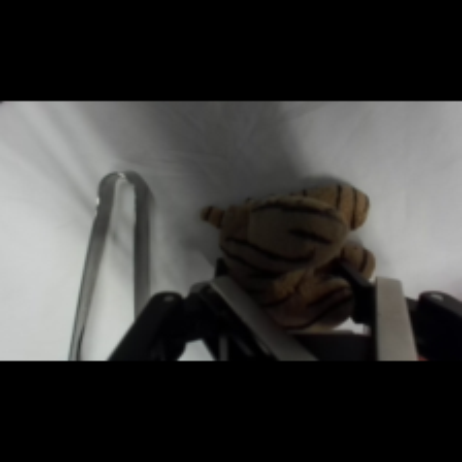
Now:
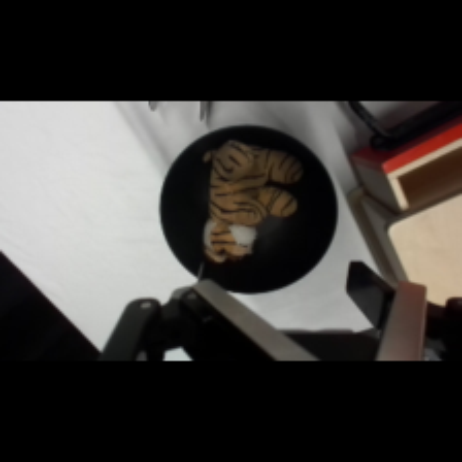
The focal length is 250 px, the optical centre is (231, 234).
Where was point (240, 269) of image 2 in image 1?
out of view
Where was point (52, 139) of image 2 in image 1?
out of view
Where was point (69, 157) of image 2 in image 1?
out of view
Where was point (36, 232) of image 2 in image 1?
out of view
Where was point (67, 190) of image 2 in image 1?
out of view
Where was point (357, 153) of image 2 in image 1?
out of view
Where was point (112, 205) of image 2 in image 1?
out of view
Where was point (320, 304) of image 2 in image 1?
out of view
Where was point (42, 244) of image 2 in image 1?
out of view
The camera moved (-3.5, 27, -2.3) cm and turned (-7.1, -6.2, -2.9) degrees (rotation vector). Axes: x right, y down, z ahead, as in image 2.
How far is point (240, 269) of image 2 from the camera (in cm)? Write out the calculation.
Match in image 1: out of view, so can't triangulate
Estimated depth ≈ 29.7 cm
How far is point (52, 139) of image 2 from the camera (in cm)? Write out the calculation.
Match in image 1: out of view, so can't triangulate
Estimated depth ≈ 29.2 cm
